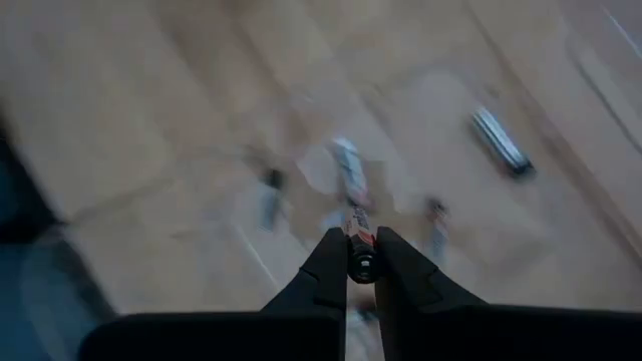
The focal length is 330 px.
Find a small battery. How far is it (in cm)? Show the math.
Position in the image: (514, 158)
Edges: (478, 111), (525, 173)
Size in pixels = √((525 - 478)² + (173 - 111)²) = 78 px
True size ≈ 5.0 cm
Depth = focal length · true size / size in pixels = 330 · 5.0 / 78 = 21.2 cm
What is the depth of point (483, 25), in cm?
21.3
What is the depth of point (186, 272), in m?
0.241
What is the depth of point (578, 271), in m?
0.208
